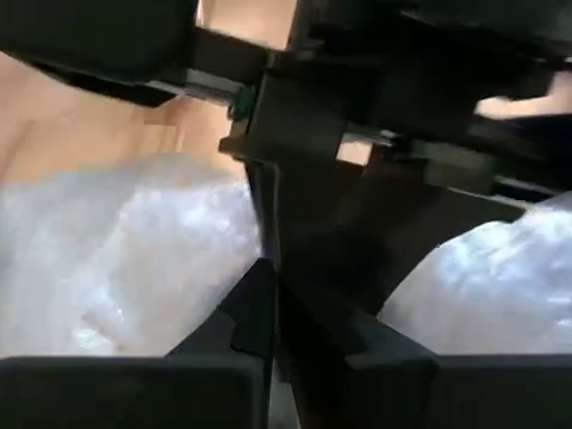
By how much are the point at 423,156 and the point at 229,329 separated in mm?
53

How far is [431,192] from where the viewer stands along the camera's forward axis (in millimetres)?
87

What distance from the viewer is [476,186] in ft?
0.292

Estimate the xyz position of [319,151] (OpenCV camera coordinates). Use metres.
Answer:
(0.007, -0.013, 0.080)

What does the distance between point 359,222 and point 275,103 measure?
0.032m

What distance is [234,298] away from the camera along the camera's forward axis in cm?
7.8

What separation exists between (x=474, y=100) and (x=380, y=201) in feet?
0.088

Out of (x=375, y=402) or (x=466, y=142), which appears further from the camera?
(x=466, y=142)

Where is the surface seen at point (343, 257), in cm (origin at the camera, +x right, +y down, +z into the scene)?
(1.3, 1.0, 9.1)

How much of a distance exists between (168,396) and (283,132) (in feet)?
0.183

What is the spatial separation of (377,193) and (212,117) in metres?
0.217

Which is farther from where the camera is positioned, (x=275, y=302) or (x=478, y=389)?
(x=275, y=302)

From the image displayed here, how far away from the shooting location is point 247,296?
0.079 m

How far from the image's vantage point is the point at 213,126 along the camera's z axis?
0.275 meters

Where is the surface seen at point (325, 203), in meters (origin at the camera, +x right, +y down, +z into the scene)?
(0.008, -0.002, 0.085)

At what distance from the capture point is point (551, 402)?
1.48 inches

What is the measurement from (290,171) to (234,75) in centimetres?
2.4

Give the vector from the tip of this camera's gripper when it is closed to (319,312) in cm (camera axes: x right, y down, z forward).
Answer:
(0.6, -0.1, -3.7)

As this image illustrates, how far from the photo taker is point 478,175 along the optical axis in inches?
3.47

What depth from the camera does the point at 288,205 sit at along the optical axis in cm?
8.4

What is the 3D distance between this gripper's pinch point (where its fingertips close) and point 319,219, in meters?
0.030

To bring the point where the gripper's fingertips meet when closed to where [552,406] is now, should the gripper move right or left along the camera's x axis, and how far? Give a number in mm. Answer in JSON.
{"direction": "right", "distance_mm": 25}

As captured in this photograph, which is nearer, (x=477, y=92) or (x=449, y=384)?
(x=449, y=384)

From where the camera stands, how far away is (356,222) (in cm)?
8.8
